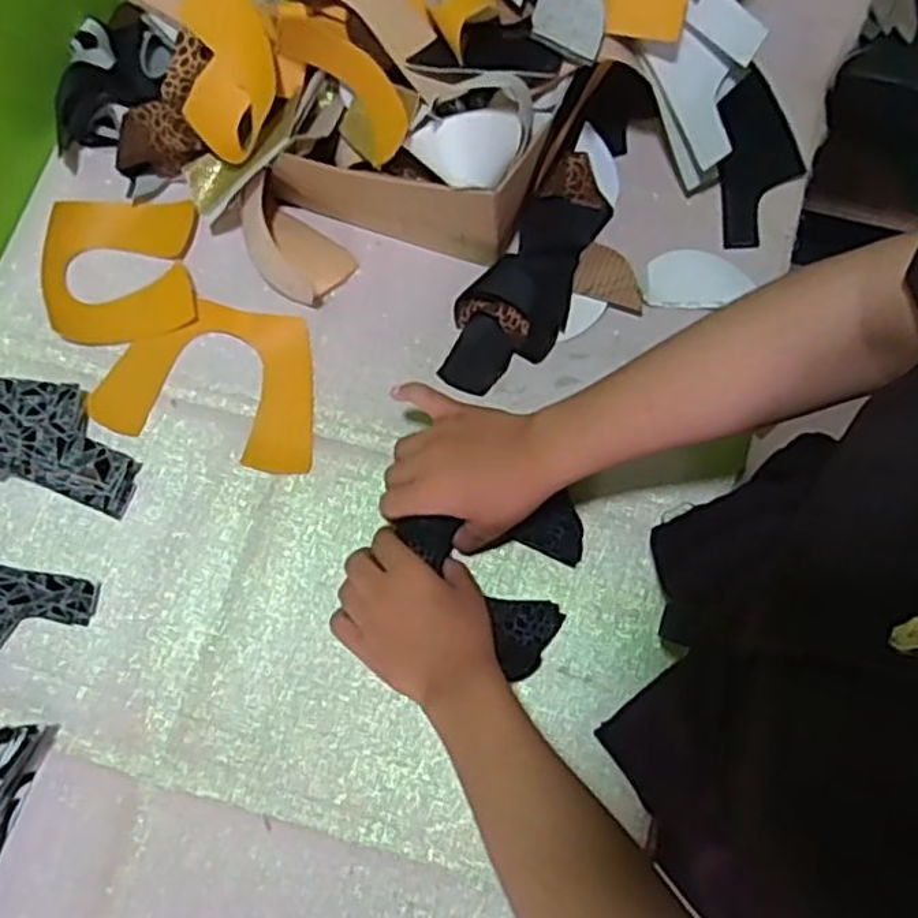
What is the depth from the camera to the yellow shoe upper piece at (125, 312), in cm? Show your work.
Opposite edges: (40, 278), (190, 278)
True size parallel to the image plane: about 11.8 cm
Size in pixels = 190 - 40 = 150 px
Focal length: about 830 px
Depth = focal length * true size / size in pixels = 830 * 11.8 / 150 = 65.3 cm
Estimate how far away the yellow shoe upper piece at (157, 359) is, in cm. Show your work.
Opposite edges: (87, 398), (313, 397)
True size parallel to the image plane: about 17.2 cm
Size in pixels = sqrt((313 - 87)^2 + (398 - 397)^2) = 226 px
Depth = focal length * true size / size in pixels = 830 * 17.2 / 226 = 63.2 cm
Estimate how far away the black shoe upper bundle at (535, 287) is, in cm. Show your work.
Opposite edges: (593, 174), (442, 381)
True size parallel to the image plane: about 19.6 cm
Size in pixels = sqrt((593 - 442)^2 + (381 - 174)^2) = 256 px
Depth = focal length * true size / size in pixels = 830 * 19.6 / 256 = 63.5 cm
